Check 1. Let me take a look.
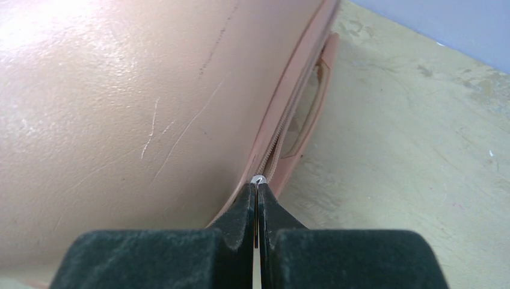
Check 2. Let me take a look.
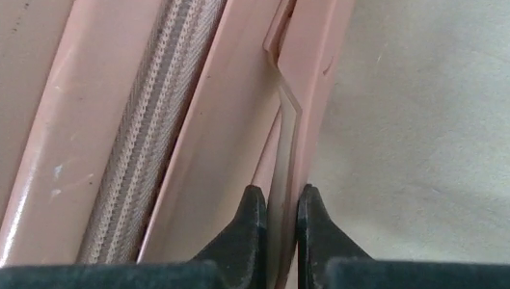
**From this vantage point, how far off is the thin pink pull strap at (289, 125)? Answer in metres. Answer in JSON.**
{"answer_m": 0.120}

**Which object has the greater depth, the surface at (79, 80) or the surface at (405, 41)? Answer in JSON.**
{"answer": "surface at (405, 41)"}

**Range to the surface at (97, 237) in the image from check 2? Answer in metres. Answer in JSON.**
{"answer_m": 0.104}

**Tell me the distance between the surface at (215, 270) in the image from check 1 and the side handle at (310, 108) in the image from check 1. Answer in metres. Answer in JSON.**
{"answer_m": 0.304}

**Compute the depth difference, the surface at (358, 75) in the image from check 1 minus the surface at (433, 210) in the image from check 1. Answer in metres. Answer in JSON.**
{"answer_m": 0.088}

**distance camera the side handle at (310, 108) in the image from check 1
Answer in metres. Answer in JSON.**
{"answer_m": 0.325}

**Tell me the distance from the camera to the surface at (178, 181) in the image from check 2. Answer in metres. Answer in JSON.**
{"answer_m": 0.111}

